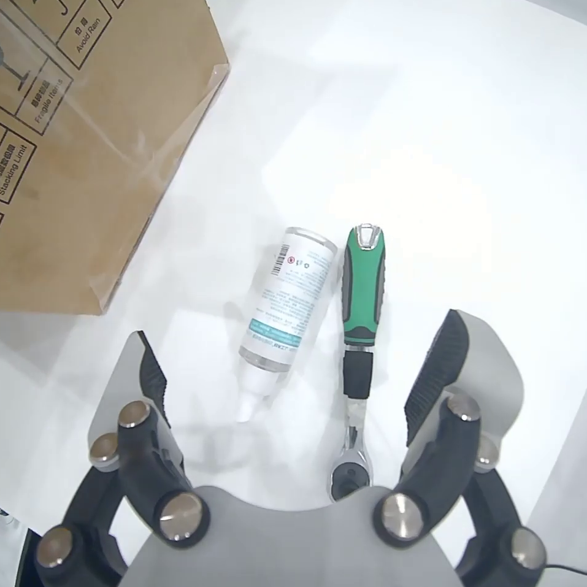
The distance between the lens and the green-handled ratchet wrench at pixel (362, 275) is 0.199 m.
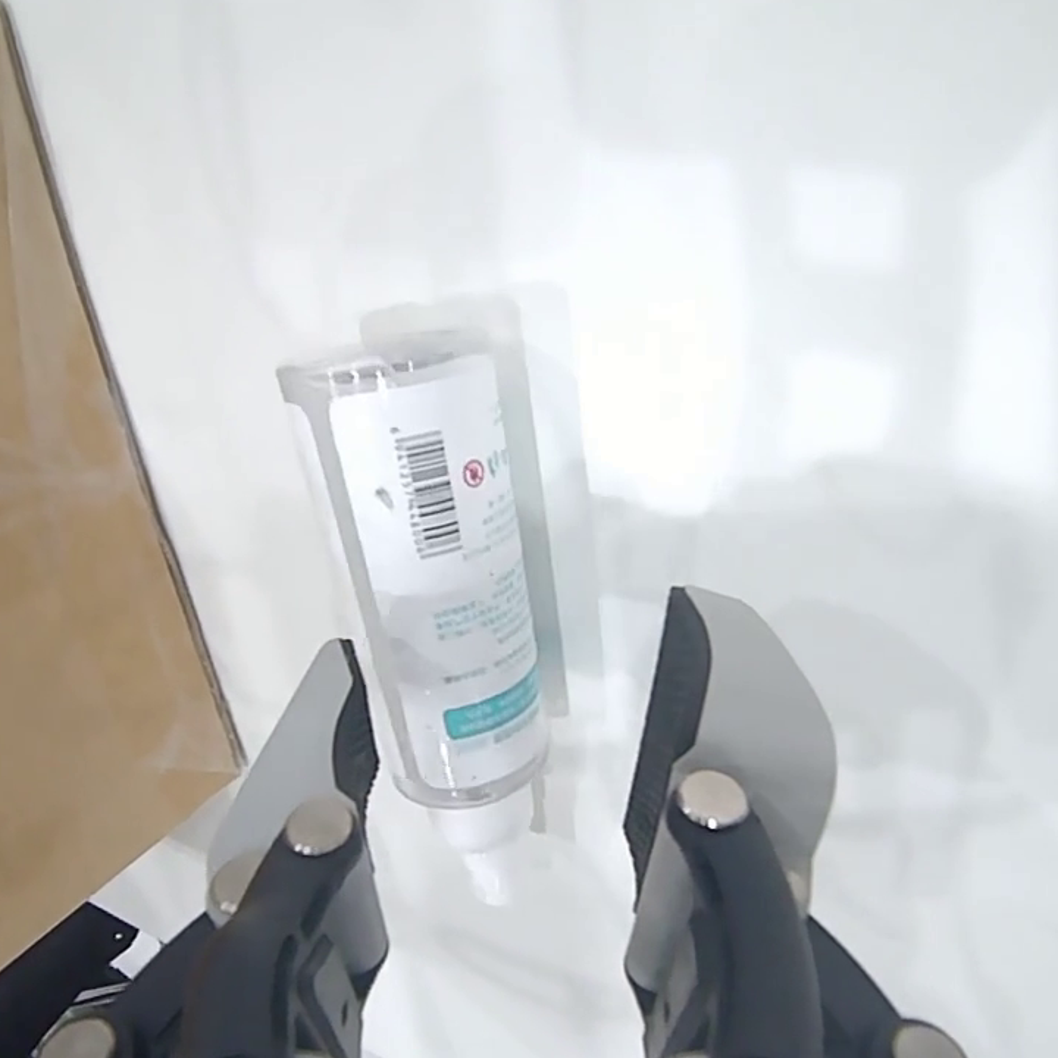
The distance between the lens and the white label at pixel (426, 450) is 0.132 m.
